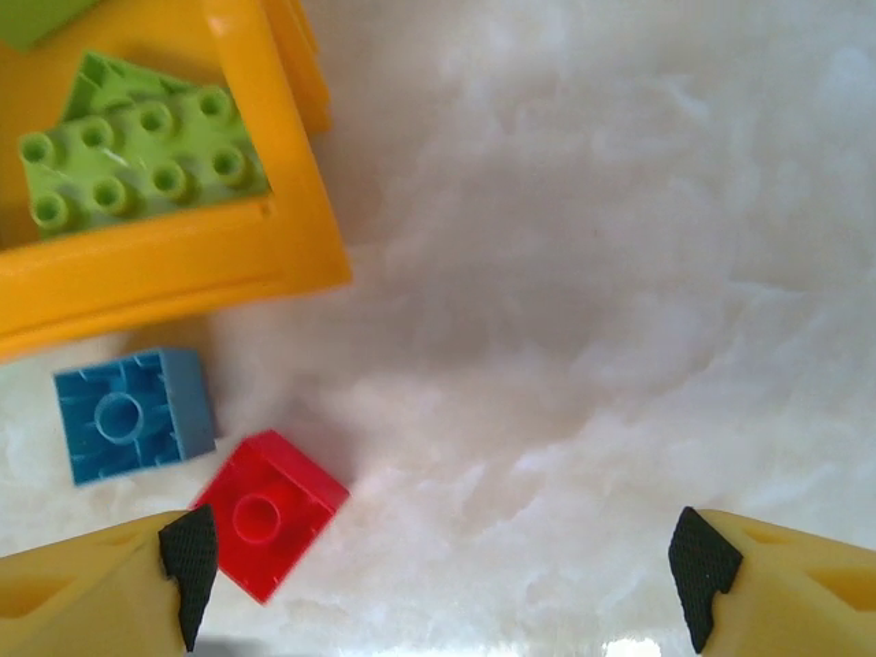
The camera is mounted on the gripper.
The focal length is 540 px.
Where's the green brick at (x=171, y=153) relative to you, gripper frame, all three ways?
7.1 centimeters to the left, 5.4 centimeters up and 8.0 centimeters forward
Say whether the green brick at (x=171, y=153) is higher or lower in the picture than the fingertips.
higher
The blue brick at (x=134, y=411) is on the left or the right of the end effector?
left
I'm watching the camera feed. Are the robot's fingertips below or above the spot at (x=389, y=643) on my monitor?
above
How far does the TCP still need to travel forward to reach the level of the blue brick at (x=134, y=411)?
5.9 centimeters
